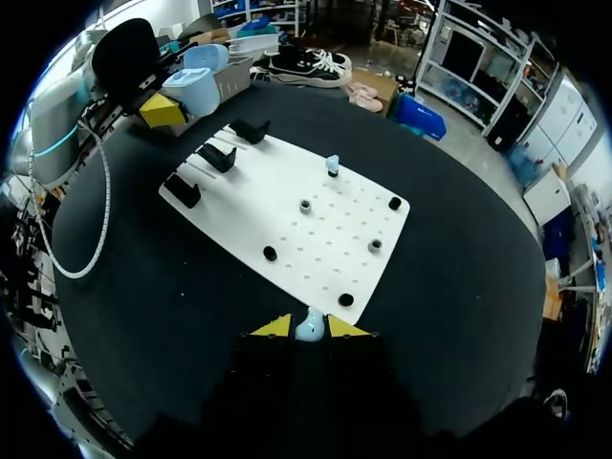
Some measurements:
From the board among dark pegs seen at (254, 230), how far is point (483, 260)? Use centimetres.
29.7
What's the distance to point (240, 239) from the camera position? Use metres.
0.195
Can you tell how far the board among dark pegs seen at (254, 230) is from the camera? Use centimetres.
19.9
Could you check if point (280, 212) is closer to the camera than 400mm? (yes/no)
Yes
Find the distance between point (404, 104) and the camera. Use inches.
36.2
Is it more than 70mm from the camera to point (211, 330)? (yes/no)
Yes
